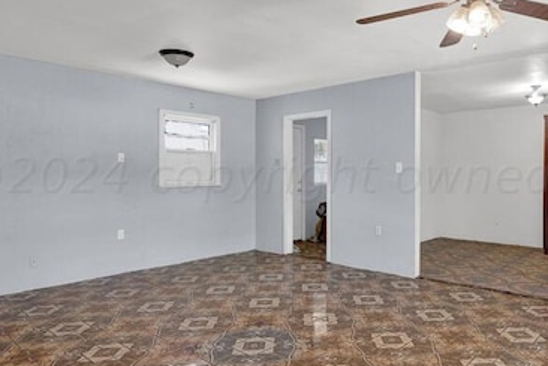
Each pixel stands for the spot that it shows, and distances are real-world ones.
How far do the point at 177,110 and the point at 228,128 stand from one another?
0.86 m

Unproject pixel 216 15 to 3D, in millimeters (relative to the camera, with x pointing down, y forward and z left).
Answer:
(-1315, 3505, 424)

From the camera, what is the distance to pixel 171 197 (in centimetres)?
642

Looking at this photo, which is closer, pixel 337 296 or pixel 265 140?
pixel 337 296

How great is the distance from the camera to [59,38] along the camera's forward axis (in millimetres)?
4356

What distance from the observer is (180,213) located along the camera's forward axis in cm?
648

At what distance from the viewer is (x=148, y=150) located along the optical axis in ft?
20.3

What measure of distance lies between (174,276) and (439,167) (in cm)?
535

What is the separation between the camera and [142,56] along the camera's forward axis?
485cm

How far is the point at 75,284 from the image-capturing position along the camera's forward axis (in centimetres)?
547

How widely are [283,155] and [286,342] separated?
3.87m

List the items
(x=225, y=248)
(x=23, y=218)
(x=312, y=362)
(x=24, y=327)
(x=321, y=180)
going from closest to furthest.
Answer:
(x=312, y=362)
(x=24, y=327)
(x=23, y=218)
(x=225, y=248)
(x=321, y=180)

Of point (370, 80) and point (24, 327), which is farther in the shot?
point (370, 80)

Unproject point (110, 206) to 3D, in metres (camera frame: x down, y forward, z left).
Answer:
(0.28, 5.85, 1.98)

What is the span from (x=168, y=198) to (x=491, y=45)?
182 inches

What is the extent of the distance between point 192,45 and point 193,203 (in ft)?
9.21

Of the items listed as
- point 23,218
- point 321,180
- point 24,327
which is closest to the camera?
point 24,327

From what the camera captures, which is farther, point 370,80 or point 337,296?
point 370,80

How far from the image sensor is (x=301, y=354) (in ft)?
9.98

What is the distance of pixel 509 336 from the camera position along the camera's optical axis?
3079 millimetres

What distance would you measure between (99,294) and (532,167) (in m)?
6.67

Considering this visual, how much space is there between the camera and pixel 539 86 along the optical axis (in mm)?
5379

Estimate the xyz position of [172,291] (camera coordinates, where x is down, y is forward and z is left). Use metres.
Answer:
(1.17, 4.95, 1.04)
